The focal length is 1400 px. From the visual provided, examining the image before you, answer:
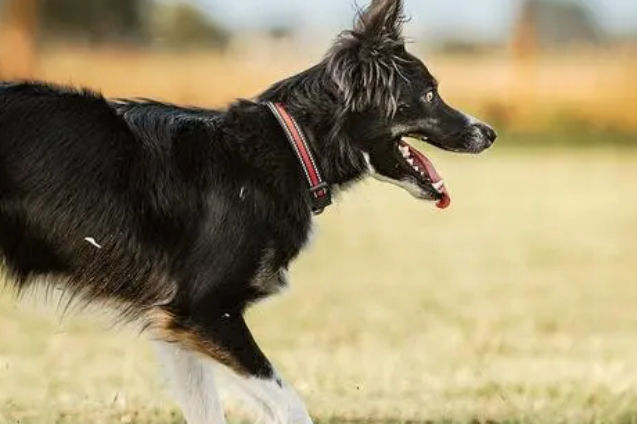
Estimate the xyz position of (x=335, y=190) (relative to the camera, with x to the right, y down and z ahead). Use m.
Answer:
(0.06, -0.08, 5.14)

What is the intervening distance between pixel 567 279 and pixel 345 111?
21.2 ft

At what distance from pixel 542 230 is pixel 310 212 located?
970 cm

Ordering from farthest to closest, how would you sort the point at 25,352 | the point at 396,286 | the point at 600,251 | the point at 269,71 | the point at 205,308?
the point at 269,71 > the point at 600,251 > the point at 396,286 > the point at 25,352 > the point at 205,308

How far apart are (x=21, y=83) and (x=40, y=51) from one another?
63.0 feet

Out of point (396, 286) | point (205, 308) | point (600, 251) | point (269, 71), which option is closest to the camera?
point (205, 308)

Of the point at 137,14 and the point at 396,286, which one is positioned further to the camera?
the point at 137,14

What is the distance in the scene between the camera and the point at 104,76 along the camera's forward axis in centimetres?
2354

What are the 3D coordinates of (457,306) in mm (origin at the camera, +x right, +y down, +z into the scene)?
(959, 656, 9728)

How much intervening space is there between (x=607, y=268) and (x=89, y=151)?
7.74m

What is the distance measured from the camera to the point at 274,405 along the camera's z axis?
464 cm

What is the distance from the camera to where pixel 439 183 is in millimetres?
5241

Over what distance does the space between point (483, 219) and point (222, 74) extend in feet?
30.0

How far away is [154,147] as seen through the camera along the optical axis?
4.86m

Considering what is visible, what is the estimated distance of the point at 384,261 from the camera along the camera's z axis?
475 inches

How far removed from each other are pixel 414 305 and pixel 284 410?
5.16m

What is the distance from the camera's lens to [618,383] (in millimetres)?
7175

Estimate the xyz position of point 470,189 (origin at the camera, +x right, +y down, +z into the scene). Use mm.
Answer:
(1945, -290, 18196)

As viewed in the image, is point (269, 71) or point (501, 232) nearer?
point (501, 232)

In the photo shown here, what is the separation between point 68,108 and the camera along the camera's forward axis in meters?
4.83

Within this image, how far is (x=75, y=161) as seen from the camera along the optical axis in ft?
15.6

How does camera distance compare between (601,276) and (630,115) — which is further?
(630,115)

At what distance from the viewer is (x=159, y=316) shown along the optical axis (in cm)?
481
